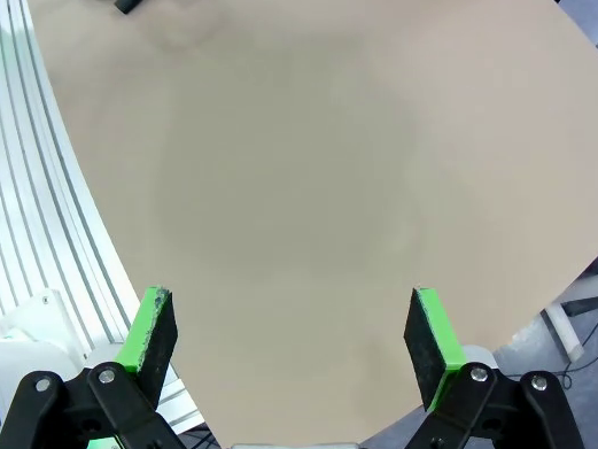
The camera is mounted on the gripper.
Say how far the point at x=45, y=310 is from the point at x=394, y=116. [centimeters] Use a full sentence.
The segment joining the point at x=45, y=310 and the point at x=394, y=116 has a length of 48.1 centimeters.

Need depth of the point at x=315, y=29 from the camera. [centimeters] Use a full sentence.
Along the camera's viewing axis, the point at x=315, y=29 is 39.9 centimeters out.

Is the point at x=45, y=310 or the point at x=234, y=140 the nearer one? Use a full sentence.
From the camera's viewpoint, the closer of the point at x=45, y=310 and the point at x=234, y=140 is the point at x=234, y=140.

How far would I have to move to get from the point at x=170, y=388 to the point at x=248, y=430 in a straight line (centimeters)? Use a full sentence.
The point at x=170, y=388 and the point at x=248, y=430 sit about 18.8 centimeters from each other.

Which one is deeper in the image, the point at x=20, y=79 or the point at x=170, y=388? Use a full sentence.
When the point at x=170, y=388 and the point at x=20, y=79 are compared by camera distance, the farther is the point at x=20, y=79.

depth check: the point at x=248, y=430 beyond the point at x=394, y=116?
no

